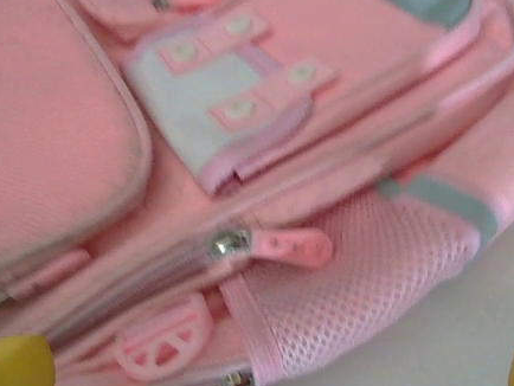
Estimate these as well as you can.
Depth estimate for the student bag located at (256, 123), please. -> 0.197 m
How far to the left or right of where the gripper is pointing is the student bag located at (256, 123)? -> left 0.011 m
